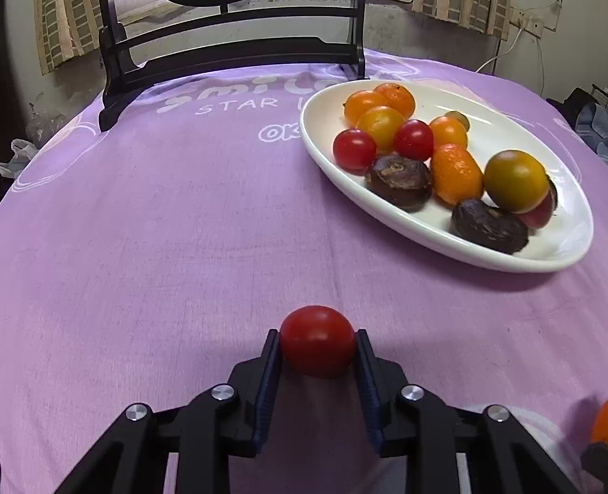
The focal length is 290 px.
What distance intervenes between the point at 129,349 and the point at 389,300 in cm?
13.6

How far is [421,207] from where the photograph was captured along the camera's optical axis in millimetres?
165

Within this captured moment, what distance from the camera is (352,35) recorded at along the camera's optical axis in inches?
11.80

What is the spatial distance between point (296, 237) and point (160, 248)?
0.275ft

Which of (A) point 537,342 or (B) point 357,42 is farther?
(B) point 357,42

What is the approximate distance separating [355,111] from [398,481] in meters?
0.247

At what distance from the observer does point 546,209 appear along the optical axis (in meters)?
0.141

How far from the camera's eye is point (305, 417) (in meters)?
0.105

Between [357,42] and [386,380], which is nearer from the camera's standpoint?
[386,380]

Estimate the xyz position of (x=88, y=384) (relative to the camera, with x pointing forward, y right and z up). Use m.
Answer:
(0.107, -0.115, -0.069)

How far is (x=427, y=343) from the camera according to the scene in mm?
124

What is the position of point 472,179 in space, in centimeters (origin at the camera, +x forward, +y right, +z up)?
(15.0, 10.1, 4.3)

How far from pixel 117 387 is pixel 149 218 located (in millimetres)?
113

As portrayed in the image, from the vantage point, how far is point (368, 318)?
0.134 metres

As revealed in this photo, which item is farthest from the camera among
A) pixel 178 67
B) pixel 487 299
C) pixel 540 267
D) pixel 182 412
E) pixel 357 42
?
pixel 178 67

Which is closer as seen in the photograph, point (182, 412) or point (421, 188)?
point (182, 412)

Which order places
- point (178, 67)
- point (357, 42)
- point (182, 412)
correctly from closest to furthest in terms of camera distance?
1. point (182, 412)
2. point (357, 42)
3. point (178, 67)

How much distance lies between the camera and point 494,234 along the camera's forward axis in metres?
0.126

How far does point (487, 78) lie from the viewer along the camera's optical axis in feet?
1.292

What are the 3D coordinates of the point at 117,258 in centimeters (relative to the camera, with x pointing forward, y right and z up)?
(15.7, -12.0, -0.5)

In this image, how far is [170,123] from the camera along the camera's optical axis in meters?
0.264

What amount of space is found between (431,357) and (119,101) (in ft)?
1.537

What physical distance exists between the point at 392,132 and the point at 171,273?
171 mm
